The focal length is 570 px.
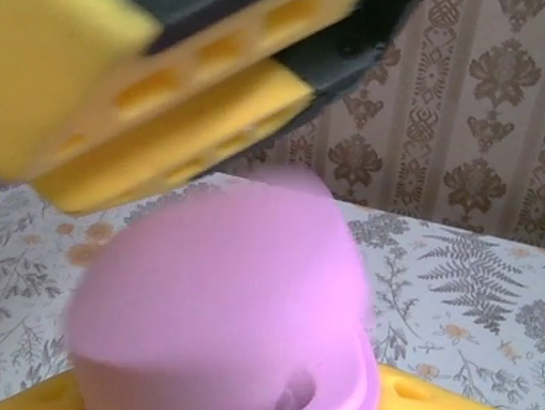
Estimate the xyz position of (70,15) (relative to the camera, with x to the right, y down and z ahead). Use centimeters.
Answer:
(-2.4, -2.2, 6.4)

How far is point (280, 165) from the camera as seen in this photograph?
76.2 cm

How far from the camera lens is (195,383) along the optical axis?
0.206 ft

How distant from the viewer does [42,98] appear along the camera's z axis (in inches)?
2.86

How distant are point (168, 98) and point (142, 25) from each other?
0.92 inches

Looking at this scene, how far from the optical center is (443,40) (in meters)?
0.613

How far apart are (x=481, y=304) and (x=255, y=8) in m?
0.518

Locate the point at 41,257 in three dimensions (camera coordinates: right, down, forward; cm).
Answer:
(-23.4, 5.3, 55.6)

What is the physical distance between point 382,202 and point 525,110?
0.647 ft

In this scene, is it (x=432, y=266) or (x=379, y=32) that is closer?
(x=379, y=32)

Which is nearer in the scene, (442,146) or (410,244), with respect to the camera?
(410,244)

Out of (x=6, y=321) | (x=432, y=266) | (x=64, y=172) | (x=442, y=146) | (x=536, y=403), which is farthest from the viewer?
(x=442, y=146)

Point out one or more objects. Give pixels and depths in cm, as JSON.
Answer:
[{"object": "case", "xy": [228, 378], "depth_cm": 6.4}]

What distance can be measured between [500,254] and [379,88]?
222mm

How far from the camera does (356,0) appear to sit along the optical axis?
0.091 m

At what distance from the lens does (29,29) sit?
2.67 inches

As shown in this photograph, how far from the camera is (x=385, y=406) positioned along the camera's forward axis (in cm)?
7.8

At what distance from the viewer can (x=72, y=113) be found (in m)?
0.072
